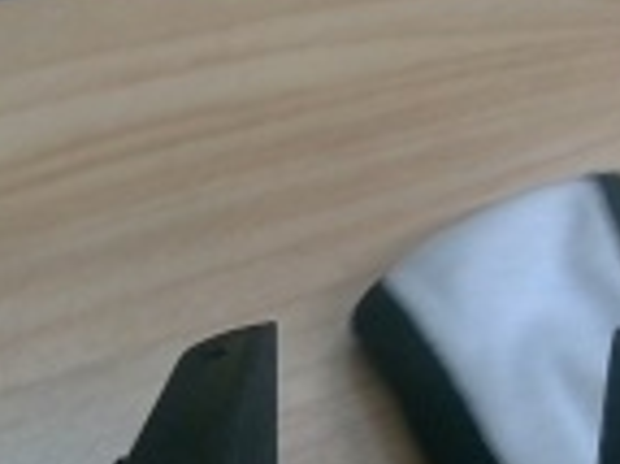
> Which is farther away in this picture, the surface at (97, 379) or the surface at (244, 97)?
the surface at (244, 97)
> What depth would a depth sensor at the camera report for the surface at (123, 175), in cm?
15.4 centimetres
> So how far away from us is the surface at (279, 418) in this picture, in cm?
13.4 centimetres
